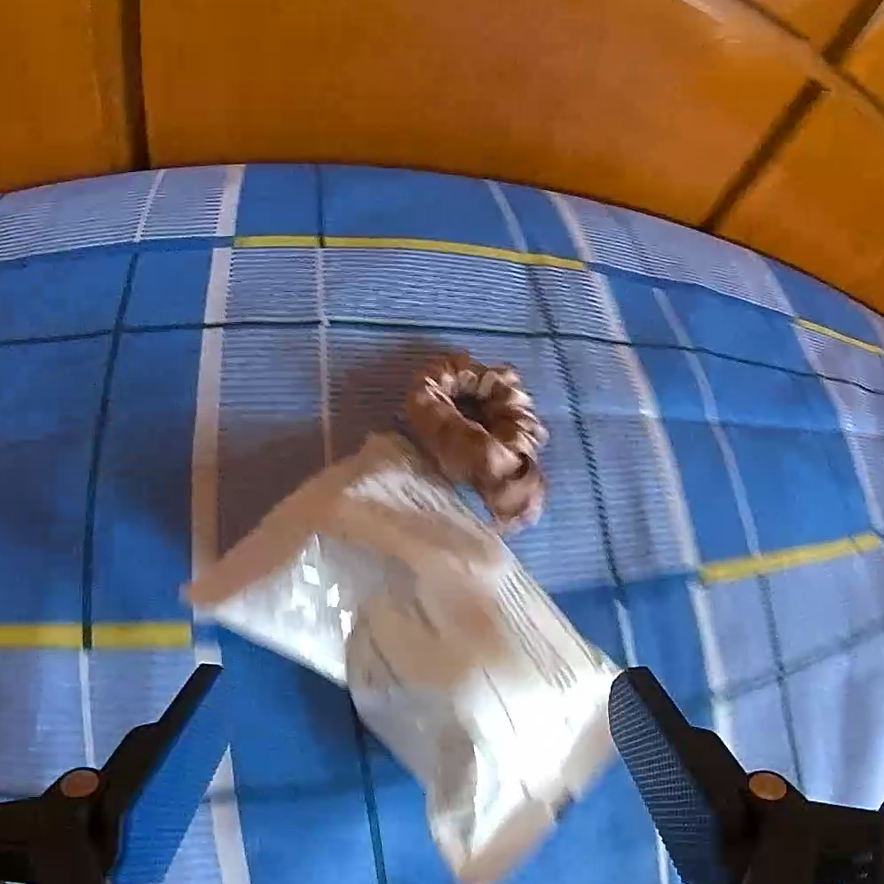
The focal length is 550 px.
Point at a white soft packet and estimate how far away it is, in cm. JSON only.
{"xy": [374, 580], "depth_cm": 13.2}
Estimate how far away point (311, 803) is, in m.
0.137
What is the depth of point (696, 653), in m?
0.182
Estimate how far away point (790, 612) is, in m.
0.201
